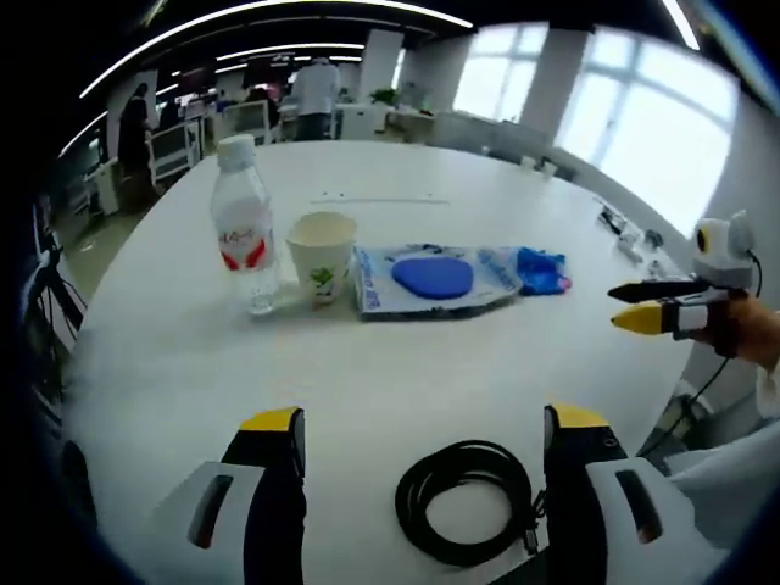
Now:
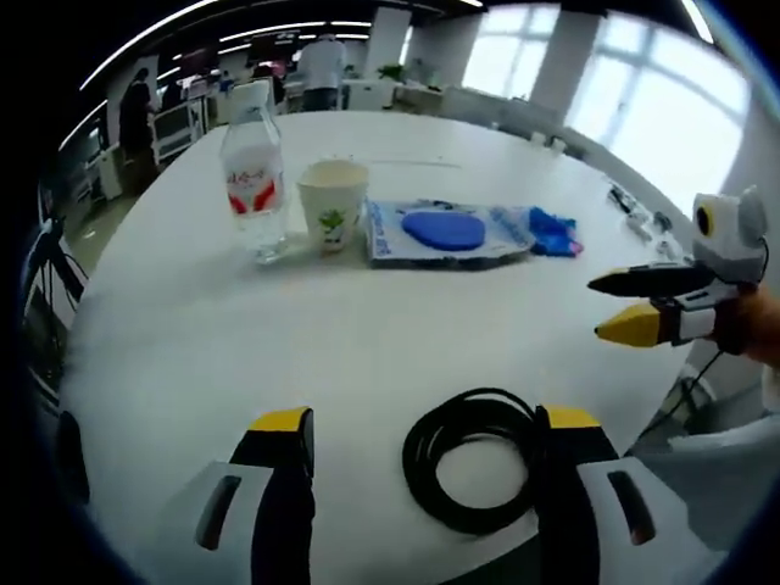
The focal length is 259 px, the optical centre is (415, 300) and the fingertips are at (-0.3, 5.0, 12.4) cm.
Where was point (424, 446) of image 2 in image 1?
[415, 492]
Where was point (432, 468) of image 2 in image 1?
[422, 510]
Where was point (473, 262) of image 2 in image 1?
[461, 311]
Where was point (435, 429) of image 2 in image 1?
[425, 476]
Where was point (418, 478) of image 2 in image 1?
[409, 519]
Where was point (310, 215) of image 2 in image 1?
[301, 270]
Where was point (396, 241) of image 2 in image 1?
[386, 292]
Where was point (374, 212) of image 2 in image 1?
[364, 262]
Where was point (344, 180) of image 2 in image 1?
[331, 239]
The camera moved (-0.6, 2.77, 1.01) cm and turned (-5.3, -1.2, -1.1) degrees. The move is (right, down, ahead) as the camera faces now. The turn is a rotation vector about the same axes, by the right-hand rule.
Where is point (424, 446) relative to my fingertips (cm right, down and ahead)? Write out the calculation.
In image 1: (415, 492)
Lens distortion: too large to triangulate
Estimated depth ≈ 15.0 cm
Right of the camera ≈ 0.6 cm
Down from the camera ≈ 9.5 cm
Offset = (right, down, depth) - fingertips = (0.6, 9.5, 15.0) - (-0.3, 5.0, 12.4) = (0.9, 4.5, 2.6) cm
Between the fingers? no
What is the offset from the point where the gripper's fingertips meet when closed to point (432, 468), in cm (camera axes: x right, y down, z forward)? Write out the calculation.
In image 1: (422, 510)
Lens distortion: too large to triangulate
Estimated depth ≈ 14.1 cm
Right of the camera ≈ 1.1 cm
Down from the camera ≈ 10.8 cm
Offset = (right, down, depth) - fingertips = (1.1, 10.8, 14.1) - (-0.3, 5.0, 12.4) = (1.4, 5.8, 1.7) cm
Between the fingers? no
